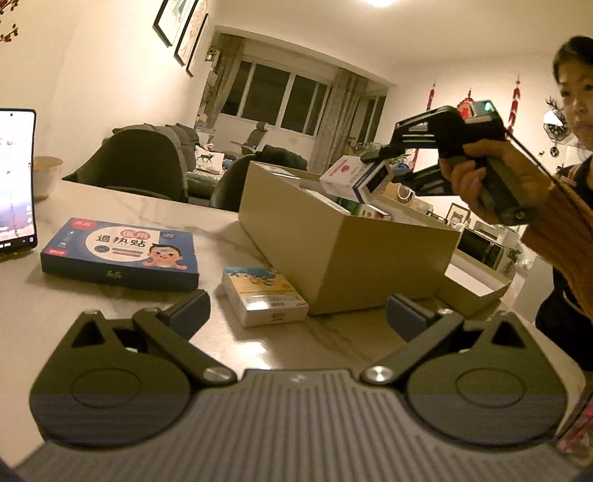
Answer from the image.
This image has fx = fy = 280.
Operator: Work out whether point (466, 248) or point (279, 59) is the more distant one.
Robot: Point (279, 59).
Operator: Work out whether point (298, 72) or point (315, 302) is the more distant one.
Robot: Point (298, 72).
Operator: Work out whether point (322, 320) or point (137, 97) is the more distant one.
Robot: Point (137, 97).
Operator: distance from camera to point (316, 95)?
Robot: 4.70 m.
Operator: how far apart point (466, 248) and point (315, 302)
Robot: 2.28 m.
